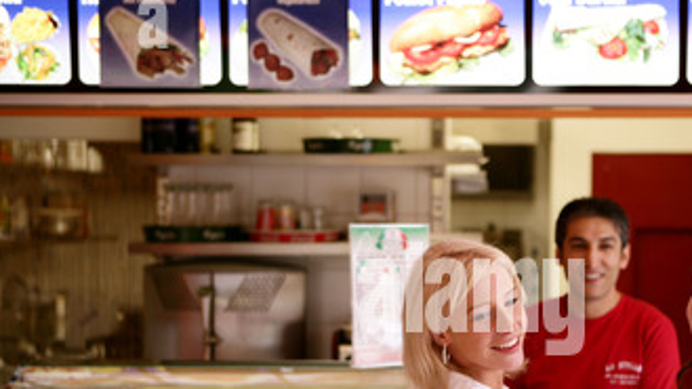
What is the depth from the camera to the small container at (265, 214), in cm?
602.0
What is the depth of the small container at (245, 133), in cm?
601.2
